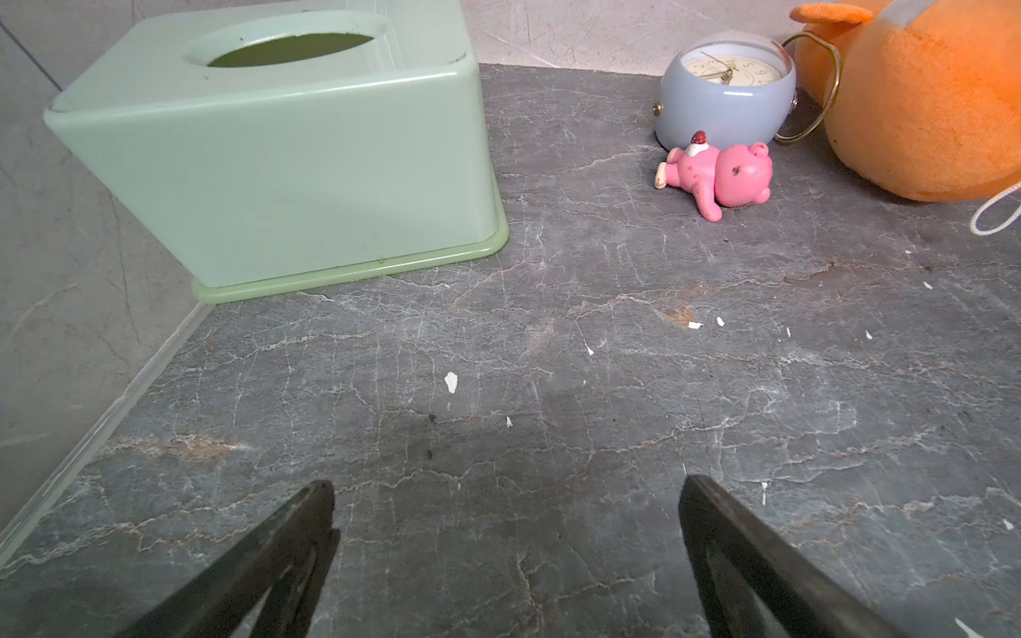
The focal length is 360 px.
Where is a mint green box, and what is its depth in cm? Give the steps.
Location: (288, 154)
Endpoints: (96, 177), (483, 107)
Size in pixels = √((483 − 96)² + (177 − 107)²) = 393 px
Physical size ≈ 17.2 cm
Depth = focal length × physical size / size in pixels = 360 × 17.2 / 393 = 15.8 cm
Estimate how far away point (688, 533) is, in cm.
9.5
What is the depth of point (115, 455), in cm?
16.1
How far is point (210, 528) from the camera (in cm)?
14.3
